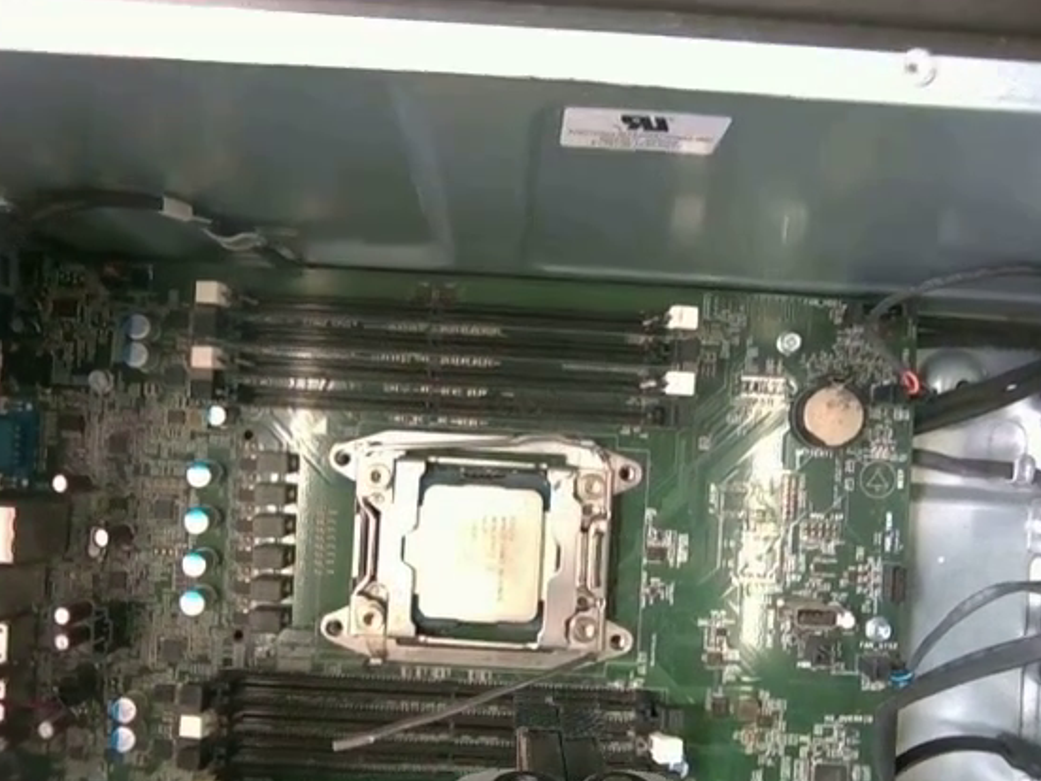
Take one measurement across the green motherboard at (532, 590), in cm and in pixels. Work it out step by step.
Actual size ≈ 28.9 cm
Edge pixels: (50, 574), (902, 604)
Size in pixels = √((902 - 50)² + (604 - 574)²) = 853 px
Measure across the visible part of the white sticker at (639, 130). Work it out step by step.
Actual size ≈ 3.0 cm
Edge pixels: (563, 126), (723, 136)
Size in pixels = √((723 - 563)² + (136 - 126)²) = 160 px
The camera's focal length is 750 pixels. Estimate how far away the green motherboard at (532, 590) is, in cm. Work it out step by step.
Depth = focal length · actual size / size in pixels = 750 · 28.9 / 853 = 25.4 cm
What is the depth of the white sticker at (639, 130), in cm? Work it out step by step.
Depth = focal length · actual size / size in pixels = 750 · 3.0 / 160 = 14.1 cm
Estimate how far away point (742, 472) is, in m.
0.253
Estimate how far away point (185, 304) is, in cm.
25.1
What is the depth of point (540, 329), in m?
0.250
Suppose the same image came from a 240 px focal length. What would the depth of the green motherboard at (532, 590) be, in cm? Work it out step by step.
Depth = focal length · actual size / size in pixels = 240 · 28.9 / 853 = 8.1 cm
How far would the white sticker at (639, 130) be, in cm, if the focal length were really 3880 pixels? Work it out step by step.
Depth = focal length · actual size / size in pixels = 3880 · 3.0 / 160 = 72.8 cm
